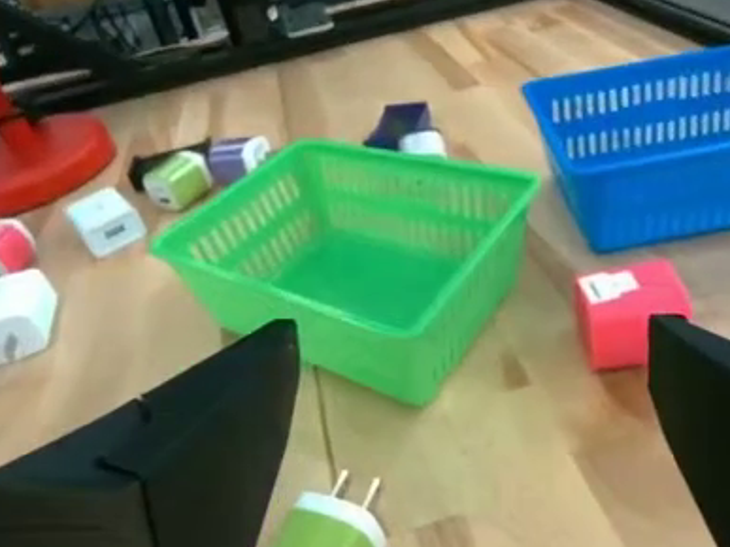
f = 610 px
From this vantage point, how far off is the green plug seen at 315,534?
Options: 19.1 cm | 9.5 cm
19.1 cm

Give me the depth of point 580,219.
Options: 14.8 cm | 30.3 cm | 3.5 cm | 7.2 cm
30.3 cm

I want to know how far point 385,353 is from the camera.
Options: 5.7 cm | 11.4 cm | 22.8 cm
22.8 cm

